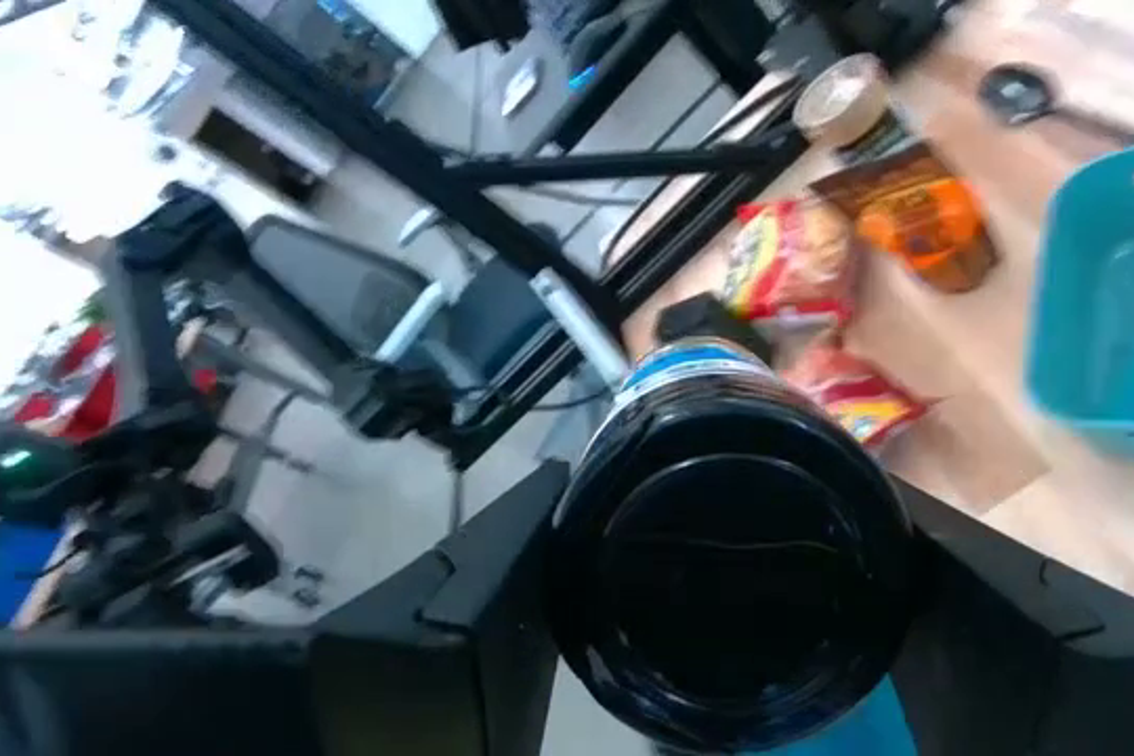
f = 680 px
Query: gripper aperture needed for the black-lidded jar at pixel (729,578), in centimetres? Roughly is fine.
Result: approx. 4 cm
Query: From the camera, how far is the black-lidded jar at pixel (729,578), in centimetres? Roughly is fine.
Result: approx. 8 cm
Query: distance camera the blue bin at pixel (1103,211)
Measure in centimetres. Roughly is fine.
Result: approx. 36 cm
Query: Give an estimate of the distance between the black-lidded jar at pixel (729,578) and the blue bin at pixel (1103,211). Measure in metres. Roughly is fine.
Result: approx. 0.39 m
